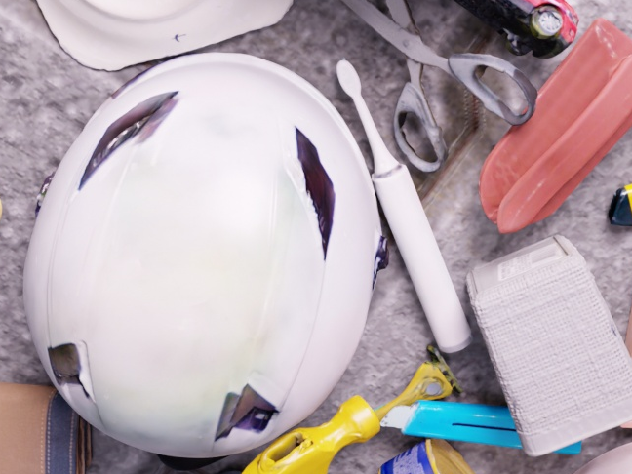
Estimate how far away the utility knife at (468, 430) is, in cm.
65.9
